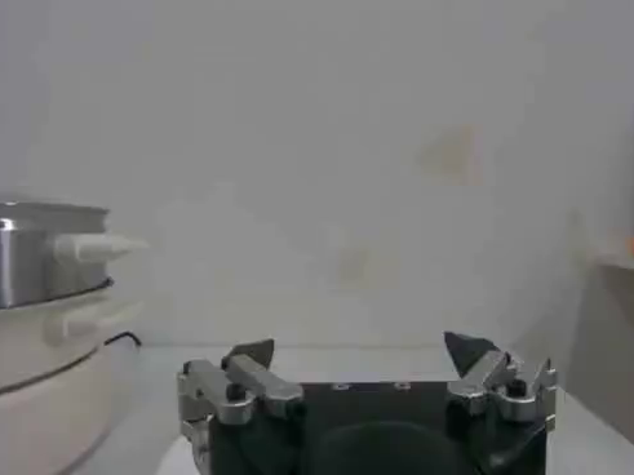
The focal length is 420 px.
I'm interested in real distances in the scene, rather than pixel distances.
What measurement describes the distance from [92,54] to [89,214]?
0.480 meters

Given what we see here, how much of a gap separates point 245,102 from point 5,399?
1.746 feet

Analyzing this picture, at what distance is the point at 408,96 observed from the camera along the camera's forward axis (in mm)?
678

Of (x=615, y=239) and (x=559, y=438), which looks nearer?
(x=559, y=438)

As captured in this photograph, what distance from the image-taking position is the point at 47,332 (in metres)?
0.330

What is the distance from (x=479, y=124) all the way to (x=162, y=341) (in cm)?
63.6

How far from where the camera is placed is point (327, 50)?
68.7cm

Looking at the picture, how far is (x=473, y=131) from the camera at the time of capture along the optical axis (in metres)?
0.671

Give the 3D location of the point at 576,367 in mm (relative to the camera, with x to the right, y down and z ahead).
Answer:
(431, 215, 666)

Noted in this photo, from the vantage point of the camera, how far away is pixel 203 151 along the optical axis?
0.716 metres

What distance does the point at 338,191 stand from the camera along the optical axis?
2.286 feet

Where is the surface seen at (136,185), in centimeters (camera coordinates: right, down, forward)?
(-30.3, -8.8, 72.6)

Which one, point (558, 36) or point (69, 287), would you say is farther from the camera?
point (558, 36)

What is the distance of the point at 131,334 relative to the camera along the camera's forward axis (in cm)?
72.3

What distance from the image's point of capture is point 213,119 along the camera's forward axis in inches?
28.04

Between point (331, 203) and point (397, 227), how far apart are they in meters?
0.116

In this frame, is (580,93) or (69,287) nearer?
(69,287)

